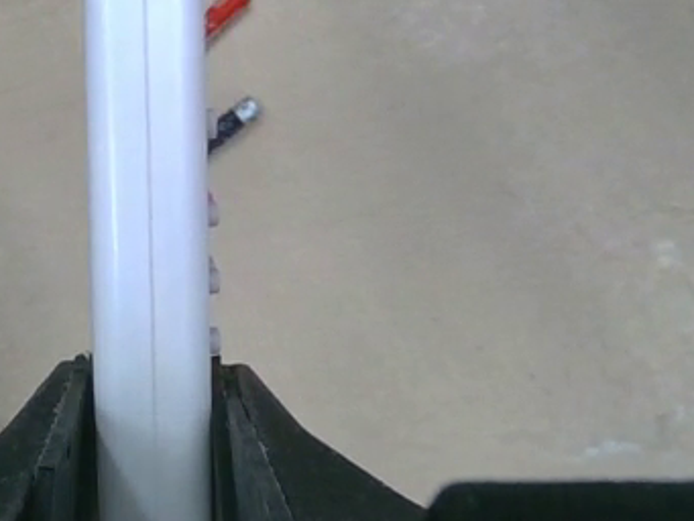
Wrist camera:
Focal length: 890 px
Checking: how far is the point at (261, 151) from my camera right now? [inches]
14.5 in
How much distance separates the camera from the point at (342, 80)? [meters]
0.373 m
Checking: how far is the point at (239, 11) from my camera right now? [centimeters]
37.6 cm
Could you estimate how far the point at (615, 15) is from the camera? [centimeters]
37.8 cm
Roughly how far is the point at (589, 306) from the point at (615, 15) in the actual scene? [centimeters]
11.9 cm
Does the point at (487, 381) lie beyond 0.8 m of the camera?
No
